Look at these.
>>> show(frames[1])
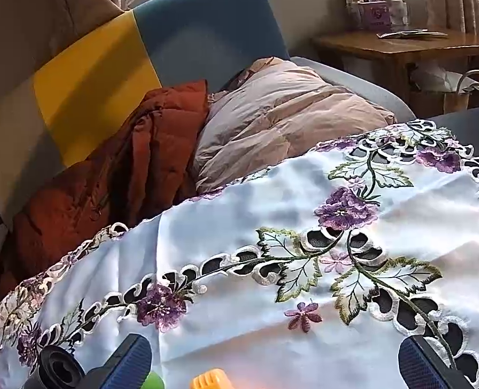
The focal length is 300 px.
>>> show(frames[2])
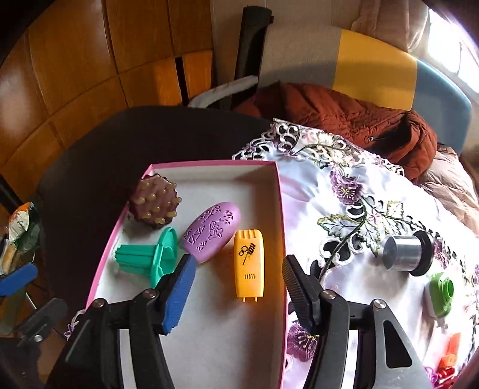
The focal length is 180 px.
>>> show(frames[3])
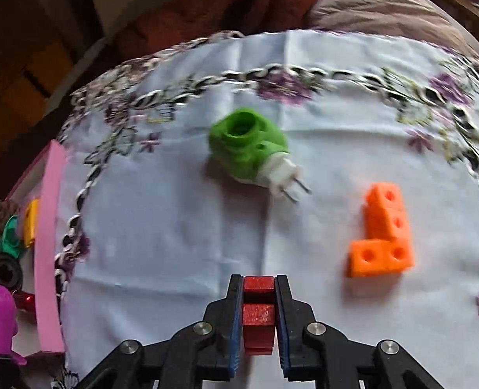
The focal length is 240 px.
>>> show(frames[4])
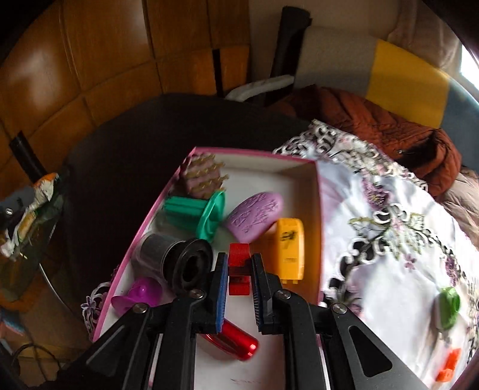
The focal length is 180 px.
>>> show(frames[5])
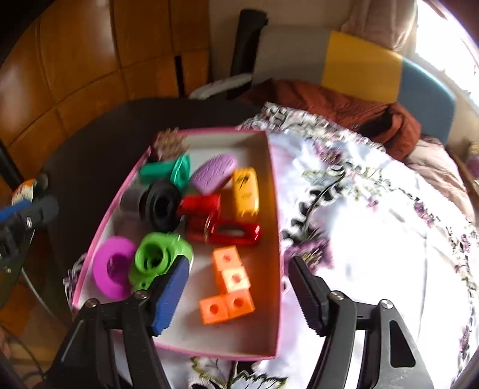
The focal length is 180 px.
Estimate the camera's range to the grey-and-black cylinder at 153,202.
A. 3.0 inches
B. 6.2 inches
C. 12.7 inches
B.

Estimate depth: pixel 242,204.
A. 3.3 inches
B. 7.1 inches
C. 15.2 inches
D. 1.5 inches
B.

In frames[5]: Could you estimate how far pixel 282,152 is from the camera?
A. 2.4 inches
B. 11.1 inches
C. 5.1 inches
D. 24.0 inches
B.

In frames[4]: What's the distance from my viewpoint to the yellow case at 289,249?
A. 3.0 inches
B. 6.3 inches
B.

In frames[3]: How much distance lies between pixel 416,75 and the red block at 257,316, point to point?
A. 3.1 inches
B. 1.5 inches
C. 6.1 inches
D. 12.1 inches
D.

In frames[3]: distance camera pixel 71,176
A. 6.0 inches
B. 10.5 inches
B.

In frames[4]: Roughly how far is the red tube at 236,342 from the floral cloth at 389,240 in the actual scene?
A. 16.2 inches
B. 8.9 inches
B.

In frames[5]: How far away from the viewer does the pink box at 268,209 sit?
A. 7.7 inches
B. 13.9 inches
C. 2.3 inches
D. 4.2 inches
A.

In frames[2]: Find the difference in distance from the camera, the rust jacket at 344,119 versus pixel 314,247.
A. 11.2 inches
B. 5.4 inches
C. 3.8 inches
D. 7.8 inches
A.

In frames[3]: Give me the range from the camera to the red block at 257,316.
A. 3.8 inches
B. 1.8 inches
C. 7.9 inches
A.

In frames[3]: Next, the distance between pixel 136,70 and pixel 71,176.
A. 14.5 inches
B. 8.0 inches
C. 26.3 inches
B.

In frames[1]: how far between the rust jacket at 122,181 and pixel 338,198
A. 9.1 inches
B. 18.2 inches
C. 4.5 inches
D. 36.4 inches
B.

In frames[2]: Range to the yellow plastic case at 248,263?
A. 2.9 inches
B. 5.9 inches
B.

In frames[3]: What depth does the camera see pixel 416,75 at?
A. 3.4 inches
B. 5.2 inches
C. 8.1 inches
C.

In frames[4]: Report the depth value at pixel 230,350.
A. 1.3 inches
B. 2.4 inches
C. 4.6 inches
C.

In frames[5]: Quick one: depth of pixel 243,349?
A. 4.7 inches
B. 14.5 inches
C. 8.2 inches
A.

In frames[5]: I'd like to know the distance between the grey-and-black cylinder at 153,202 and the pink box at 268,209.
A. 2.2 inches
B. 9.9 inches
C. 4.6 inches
C.

